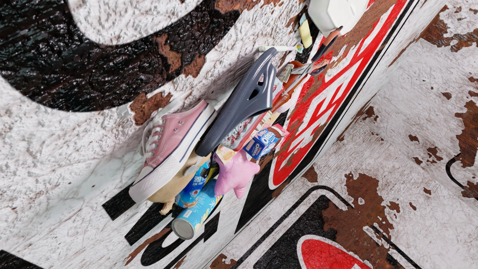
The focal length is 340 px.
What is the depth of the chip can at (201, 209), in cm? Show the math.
Edge pixels: (216, 180), (172, 229)
Physical size across the view ≈ 19.2 cm
Apparent size = sqrt((216 - 172)^2 + (229 - 180)^2) = 66 px
Distance from the camera = focal length * physical size / apparent size = 340 * 19.2 / 66 = 98.9 cm
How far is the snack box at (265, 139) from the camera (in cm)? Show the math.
Edge pixels: (250, 155), (281, 125)
Physical size across the view ≈ 13.1 cm
Apparent size = sqrt((281 - 250)^2 + (155 - 125)^2) = 43 px
Distance from the camera = focal length * physical size / apparent size = 340 * 13.1 / 43 = 103.6 cm
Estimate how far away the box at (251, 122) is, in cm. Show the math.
Edge pixels: (282, 82), (226, 147)
Physical size across the view ≈ 20.4 cm
Apparent size = sqrt((282 - 226)^2 + (147 - 82)^2) = 86 px
Distance from the camera = focal length * physical size / apparent size = 340 * 20.4 / 86 = 80.7 cm
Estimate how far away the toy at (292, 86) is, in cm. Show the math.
Edge pixels: (300, 63), (275, 111)
Physical size across the view ≈ 15.5 cm
Apparent size = sqrt((300 - 275)^2 + (111 - 63)^2) = 54 px
Distance from the camera = focal length * physical size / apparent size = 340 * 15.5 / 54 = 97.6 cm
